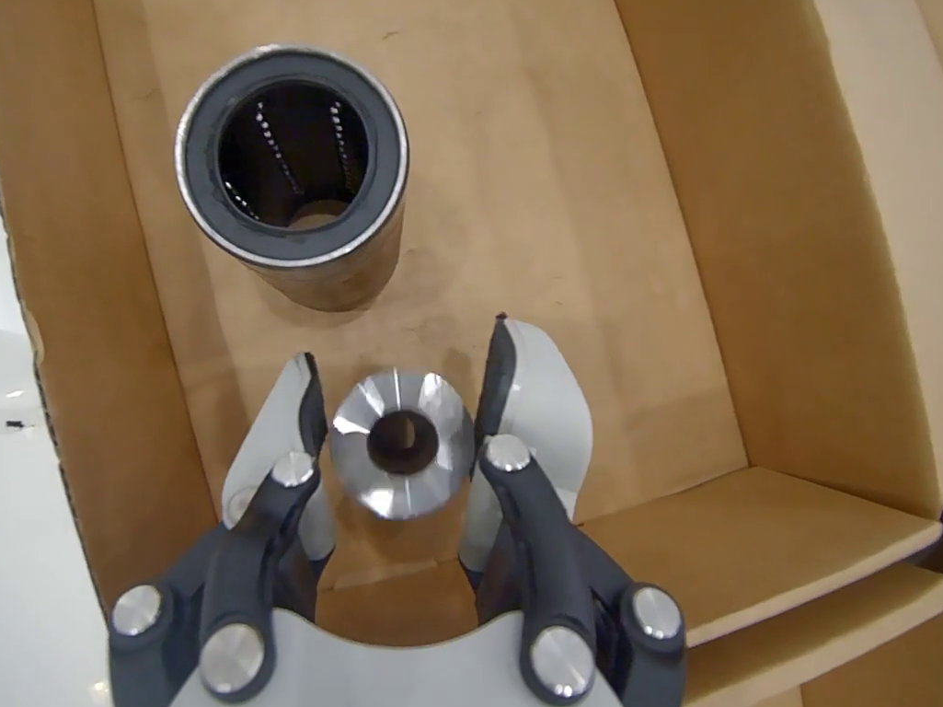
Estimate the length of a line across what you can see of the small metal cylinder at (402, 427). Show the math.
Actual size ~ 3.6 cm
Opposite edges: (402, 371), (402, 519)
Size in pixels = 519 - 371 = 148 px
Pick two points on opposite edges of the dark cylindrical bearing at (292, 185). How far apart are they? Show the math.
Actual size ~ 4.9 cm
Opposite edges: (239, 258), (372, 77)
Size in pixels = sqrt((372 - 239)**2 + (258 - 77)**2) = 225 px
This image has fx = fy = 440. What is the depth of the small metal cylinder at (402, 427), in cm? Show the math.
Distance from the camera = focal length * actual size / size in pixels = 440 * 3.6 / 148 = 10.7 cm
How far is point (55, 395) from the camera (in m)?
0.100
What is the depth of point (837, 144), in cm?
10.8
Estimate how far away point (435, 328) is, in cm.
16.3
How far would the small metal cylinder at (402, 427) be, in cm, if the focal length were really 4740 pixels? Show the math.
Distance from the camera = focal length * actual size / size in pixels = 4740 * 3.6 / 148 = 115.3 cm
